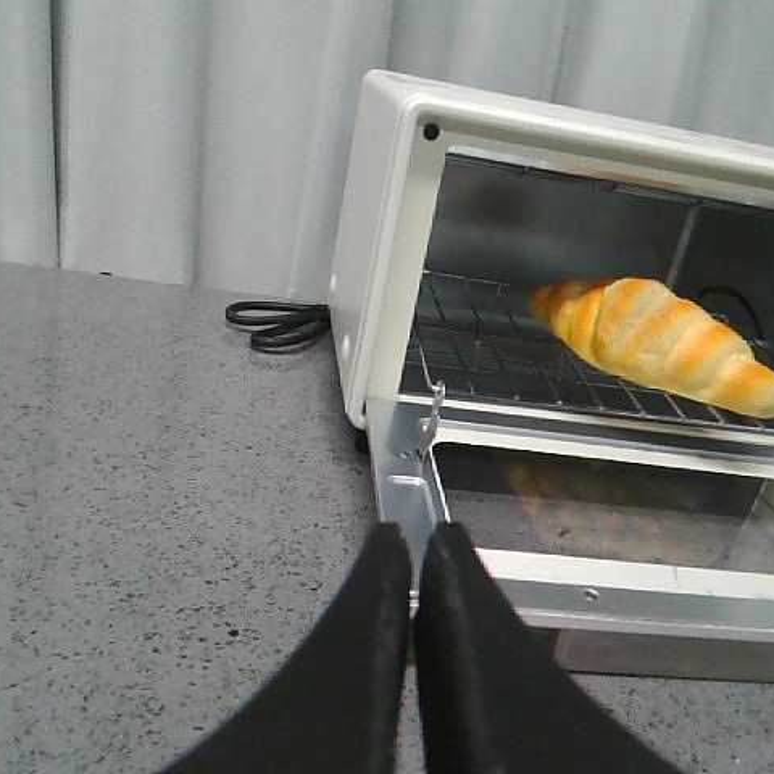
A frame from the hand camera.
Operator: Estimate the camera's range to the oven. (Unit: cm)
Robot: 44.3
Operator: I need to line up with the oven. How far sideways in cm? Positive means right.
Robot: 14.6
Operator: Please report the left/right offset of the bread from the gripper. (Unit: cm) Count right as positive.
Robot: 11.9
